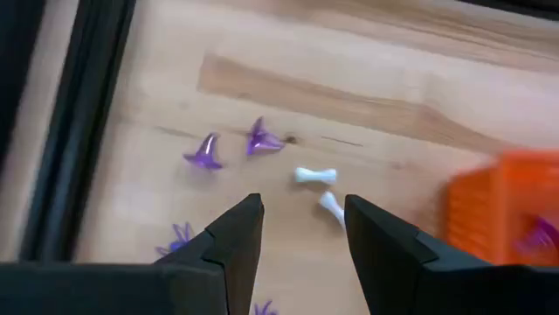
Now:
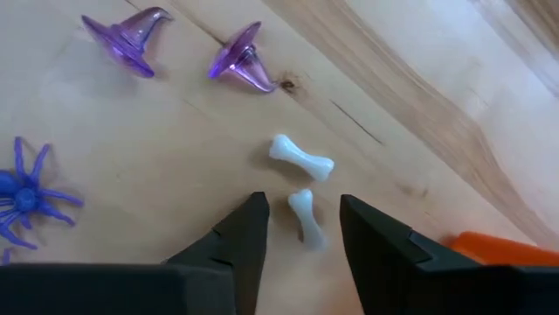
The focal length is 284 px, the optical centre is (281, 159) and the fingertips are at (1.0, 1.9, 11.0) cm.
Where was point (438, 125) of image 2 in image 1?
[394, 118]
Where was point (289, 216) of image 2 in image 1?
[324, 212]
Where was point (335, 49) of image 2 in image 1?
[308, 108]
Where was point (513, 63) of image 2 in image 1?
[431, 58]
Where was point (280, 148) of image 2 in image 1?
[300, 175]
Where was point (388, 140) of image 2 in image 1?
[365, 142]
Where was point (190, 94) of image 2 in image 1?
[242, 167]
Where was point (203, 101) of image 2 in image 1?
[249, 168]
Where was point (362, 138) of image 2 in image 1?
[348, 148]
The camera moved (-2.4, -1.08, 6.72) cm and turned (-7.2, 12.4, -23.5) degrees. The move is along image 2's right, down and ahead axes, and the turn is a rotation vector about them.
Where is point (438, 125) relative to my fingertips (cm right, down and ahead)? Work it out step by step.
In image 1: (394, 118)
Lens distortion: small
Without the rotation = (394, 118) rotated by (7.2, -12.4, 23.5) degrees = (344, 120)
Shift in x = 344 - 438 = -94 px
Pixels from centre = 344 - 281 = 63 px
Depth = (focal length × move right - pixels from centre × move ahead) / shift = (284 × (-2.4) - 63 × 6.72) / (-94) = (-681.6 - 423.36) / (-94) = -1104.96 / (-94) = 11.8 cm
Right of the camera = (x - centre x) × depth / focal length = (438 - 281) × 11.8 / 284 = 6.5 cm
Down from the camera = (y - centre y) × depth / focal length = (125 - 159) × 11.8 / 284 = -1.4 cm
Offset = (right, down, depth) - fingertips = (6.5, -1.4, 11.8) - (1.0, 1.9, 11.0) = (5.5, -3.3, 0.8) cm
Is that point where the fingertips would close? no
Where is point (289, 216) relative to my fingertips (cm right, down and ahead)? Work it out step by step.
In image 1: (324, 212)
Lens distortion: small
Without the rotation = (324, 212) rotated by (7.2, -12.4, 23.5) degrees = (247, 177)
Shift in x = 247 - 289 = -42 px
Pixels from centre = 247 - 281 = -34 px
Depth = (focal length × move right - pixels from centre × move ahead) / shift = (284 × (-2.4) - (-34) × 6.72) / (-42) = (-681.6 - (-228.48)) / (-42) = -453.12 / (-42) = 10.8 cm
Right of the camera = (x - centre x) × depth / focal length = (289 - 281) × 10.8 / 284 = 0.3 cm
Down from the camera = (y - centre y) × depth / focal length = (216 - 159) × 10.8 / 284 = 2.2 cm
Offset = (right, down, depth) - fingertips = (0.3, 2.2, 10.8) - (1.0, 1.9, 11.0) = (-0.7, 0.3, -0.2) cm
Is that point where the fingertips would close? yes
